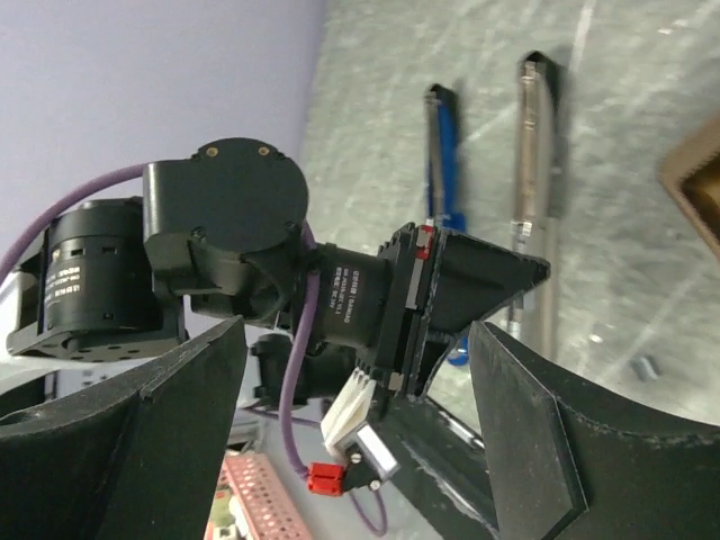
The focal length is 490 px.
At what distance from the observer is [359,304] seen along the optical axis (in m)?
0.27

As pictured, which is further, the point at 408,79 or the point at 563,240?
the point at 408,79

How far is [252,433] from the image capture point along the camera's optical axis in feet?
2.81

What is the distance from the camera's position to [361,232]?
26.04 inches

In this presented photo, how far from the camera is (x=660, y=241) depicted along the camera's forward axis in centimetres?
33.1

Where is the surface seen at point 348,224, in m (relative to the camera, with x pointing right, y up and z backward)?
(-0.016, 0.064, -0.689)

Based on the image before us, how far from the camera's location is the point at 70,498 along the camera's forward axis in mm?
65

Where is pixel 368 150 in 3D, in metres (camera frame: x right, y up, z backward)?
(0.012, 0.161, -0.656)

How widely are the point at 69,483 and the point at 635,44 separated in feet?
1.39

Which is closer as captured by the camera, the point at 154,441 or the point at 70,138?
the point at 154,441

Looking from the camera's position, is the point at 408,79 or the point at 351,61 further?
the point at 351,61

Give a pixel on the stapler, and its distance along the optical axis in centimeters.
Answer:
[533,146], 39.6 centimeters

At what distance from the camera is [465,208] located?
1.627ft

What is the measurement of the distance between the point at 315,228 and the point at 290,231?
0.58 m

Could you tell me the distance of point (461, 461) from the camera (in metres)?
0.48

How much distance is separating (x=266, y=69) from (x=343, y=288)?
63.2 centimetres

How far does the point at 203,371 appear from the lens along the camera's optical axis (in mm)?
113

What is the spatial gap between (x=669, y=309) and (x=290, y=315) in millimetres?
256
